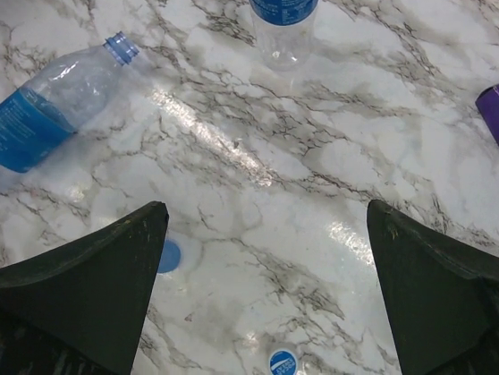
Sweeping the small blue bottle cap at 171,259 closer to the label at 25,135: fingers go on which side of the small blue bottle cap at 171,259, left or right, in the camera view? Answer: right
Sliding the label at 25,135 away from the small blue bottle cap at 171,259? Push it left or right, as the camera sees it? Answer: left
